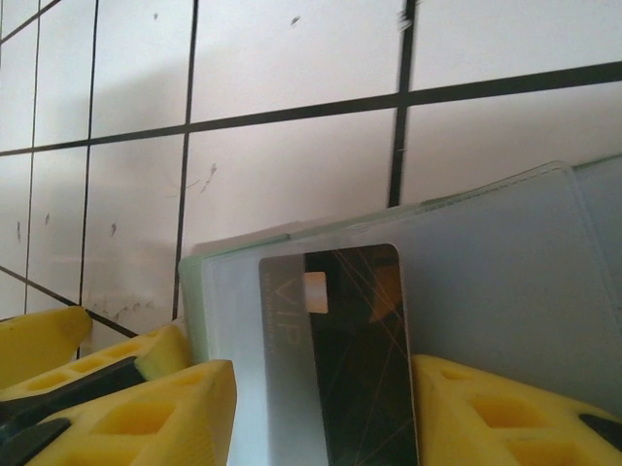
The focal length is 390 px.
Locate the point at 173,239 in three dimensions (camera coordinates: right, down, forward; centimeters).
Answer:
(-6.1, 0.1, 17.0)

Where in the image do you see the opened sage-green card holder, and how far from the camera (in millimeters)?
[194, 291], 153 millimeters

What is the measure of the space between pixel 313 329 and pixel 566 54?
0.087 metres

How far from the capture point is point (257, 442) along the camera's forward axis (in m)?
0.127

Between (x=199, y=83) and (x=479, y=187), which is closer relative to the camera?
(x=479, y=187)

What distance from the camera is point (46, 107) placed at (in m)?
0.272

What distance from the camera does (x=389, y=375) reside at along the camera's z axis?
8.9 centimetres

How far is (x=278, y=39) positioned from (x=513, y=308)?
11.2 cm

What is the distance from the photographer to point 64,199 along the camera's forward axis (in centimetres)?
24.8

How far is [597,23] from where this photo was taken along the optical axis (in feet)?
0.254

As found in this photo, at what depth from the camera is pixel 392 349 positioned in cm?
8.9

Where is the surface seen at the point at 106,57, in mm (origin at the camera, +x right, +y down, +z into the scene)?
(-114, -101, 213)

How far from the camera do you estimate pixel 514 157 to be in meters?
0.086

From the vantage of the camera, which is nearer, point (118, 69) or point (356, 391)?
point (356, 391)

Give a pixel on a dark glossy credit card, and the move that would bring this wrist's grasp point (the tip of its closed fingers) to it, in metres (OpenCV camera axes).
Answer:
[340,349], offset (0.006, -0.006, 0.005)

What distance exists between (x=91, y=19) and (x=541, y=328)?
0.275m

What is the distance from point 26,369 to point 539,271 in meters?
0.235

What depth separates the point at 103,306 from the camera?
0.211 metres
